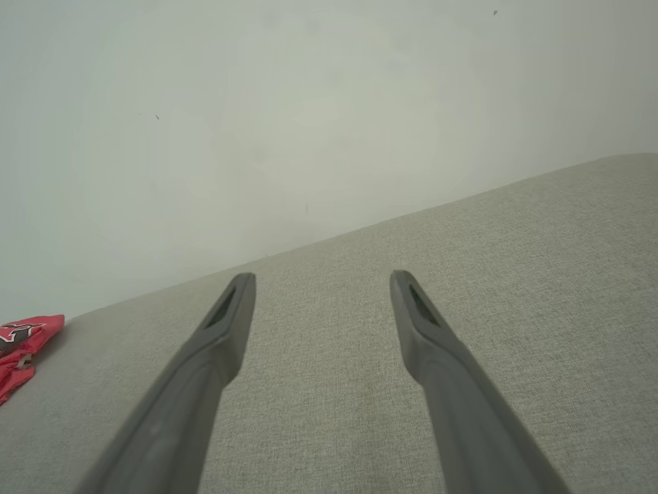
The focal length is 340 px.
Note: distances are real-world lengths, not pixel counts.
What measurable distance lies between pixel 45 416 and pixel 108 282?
0.49 m

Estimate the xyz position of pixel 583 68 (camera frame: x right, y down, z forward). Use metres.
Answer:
(0.404, -0.282, 0.513)

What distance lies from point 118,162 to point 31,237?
0.31 meters

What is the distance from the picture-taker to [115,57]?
55.4cm

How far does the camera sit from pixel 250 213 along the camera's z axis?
0.67 m

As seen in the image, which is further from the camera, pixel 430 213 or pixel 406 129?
pixel 406 129

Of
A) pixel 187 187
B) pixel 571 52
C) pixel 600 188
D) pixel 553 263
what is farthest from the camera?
pixel 187 187

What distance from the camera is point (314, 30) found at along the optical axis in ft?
1.70

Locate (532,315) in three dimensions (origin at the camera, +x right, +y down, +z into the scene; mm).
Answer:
(145, 49, 237)

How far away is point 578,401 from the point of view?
7.17 inches

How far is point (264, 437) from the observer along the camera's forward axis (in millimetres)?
231

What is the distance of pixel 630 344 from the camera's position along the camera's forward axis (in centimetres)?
19.6

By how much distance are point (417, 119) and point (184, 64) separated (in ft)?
1.31

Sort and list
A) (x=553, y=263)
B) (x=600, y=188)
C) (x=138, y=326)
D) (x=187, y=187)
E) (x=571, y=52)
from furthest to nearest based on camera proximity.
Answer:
(x=187, y=187) > (x=571, y=52) > (x=138, y=326) > (x=600, y=188) > (x=553, y=263)

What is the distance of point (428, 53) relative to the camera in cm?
52.2

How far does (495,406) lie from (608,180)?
42.6 centimetres

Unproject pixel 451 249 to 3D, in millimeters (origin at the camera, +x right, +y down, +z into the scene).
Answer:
(124, 2, 340)

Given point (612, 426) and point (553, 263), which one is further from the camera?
point (553, 263)

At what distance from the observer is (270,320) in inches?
13.39

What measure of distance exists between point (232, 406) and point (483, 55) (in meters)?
0.59

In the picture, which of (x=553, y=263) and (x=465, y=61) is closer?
(x=553, y=263)

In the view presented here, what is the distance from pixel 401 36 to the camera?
1.684ft

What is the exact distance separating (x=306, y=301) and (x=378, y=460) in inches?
6.86
